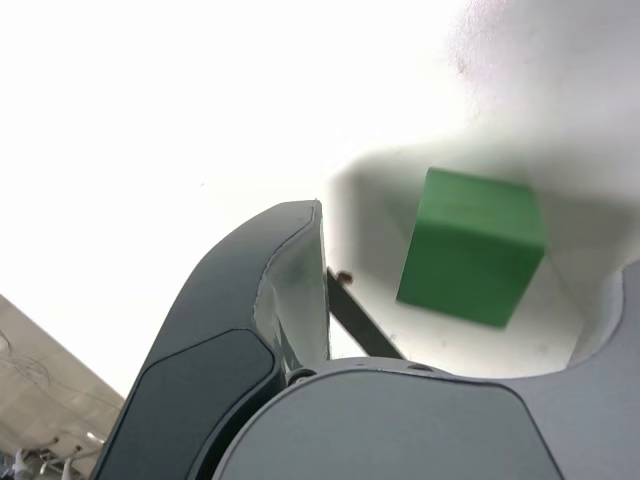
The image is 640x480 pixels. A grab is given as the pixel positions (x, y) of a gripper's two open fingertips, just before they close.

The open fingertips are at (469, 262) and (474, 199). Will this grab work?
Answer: No

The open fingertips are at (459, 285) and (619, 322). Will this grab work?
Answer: No

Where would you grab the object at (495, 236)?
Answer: [[386, 215], [549, 248]]

